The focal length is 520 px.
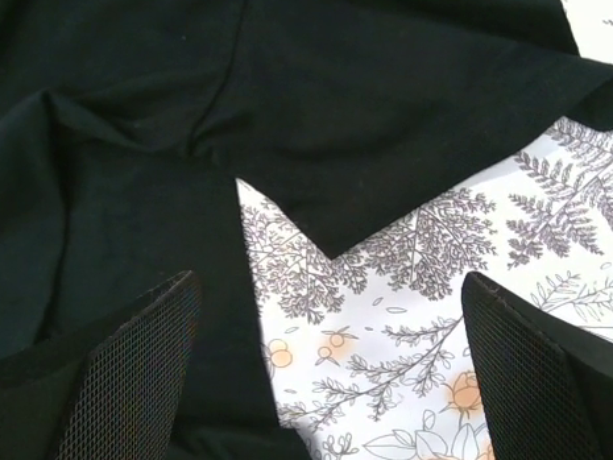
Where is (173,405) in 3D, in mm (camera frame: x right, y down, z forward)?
(-33, 43, 130)

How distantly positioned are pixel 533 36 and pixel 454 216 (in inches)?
3.23

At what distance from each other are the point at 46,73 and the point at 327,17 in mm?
140

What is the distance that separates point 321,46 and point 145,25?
84 mm

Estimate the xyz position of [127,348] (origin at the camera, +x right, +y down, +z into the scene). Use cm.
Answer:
(-3.4, 2.3, 10.1)

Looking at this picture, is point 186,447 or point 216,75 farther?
point 186,447

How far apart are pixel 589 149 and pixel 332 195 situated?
0.11 metres

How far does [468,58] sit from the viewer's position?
21.1 centimetres

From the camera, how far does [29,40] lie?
255 mm

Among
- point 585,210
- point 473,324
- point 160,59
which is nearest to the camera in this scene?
point 473,324

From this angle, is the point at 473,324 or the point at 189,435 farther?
the point at 189,435

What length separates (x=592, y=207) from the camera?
217 mm

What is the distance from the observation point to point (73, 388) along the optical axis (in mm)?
82

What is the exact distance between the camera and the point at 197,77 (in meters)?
0.24

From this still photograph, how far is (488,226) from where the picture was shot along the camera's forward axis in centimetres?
22.8

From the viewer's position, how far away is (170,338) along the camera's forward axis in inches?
4.99

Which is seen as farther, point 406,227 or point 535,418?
point 406,227

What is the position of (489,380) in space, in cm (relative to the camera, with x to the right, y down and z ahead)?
(4.4, 3.6, 12.2)

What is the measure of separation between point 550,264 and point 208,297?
0.533 ft

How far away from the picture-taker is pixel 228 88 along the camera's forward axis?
0.24m

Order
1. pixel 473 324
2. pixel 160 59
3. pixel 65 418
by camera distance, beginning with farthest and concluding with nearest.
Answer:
pixel 160 59 > pixel 473 324 > pixel 65 418

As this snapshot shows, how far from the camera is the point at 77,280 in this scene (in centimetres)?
27.6

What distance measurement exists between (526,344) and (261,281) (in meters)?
0.17
